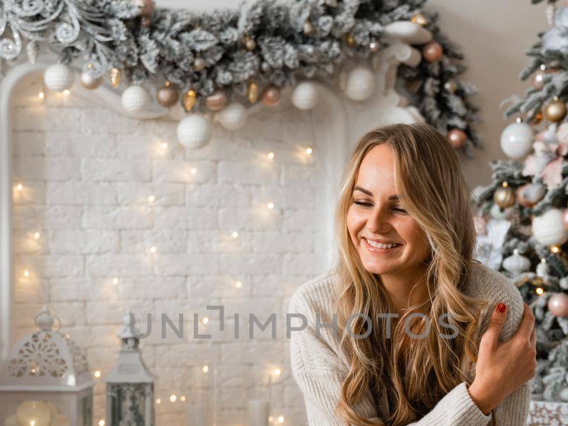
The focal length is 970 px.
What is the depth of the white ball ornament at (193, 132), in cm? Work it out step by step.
Opposite edges: (192, 113), (192, 150)
True size ≈ 12.9 cm
Size in the image = 150 - 113 = 37 px
Depth = focal length · true size / size in the image = 970 · 12.9 / 37 = 338.2 cm
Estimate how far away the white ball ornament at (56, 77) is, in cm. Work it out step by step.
Opposite edges: (43, 77), (73, 77)
True size ≈ 10.1 cm
Size in the image = 73 - 43 = 30 px
Depth = focal length · true size / size in the image = 970 · 10.1 / 30 = 326.6 cm
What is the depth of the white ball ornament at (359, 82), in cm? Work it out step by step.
Opposite edges: (359, 66), (359, 102)
True size ≈ 13.0 cm
Size in the image = 102 - 66 = 36 px
Depth = focal length · true size / size in the image = 970 · 13.0 / 36 = 350.3 cm
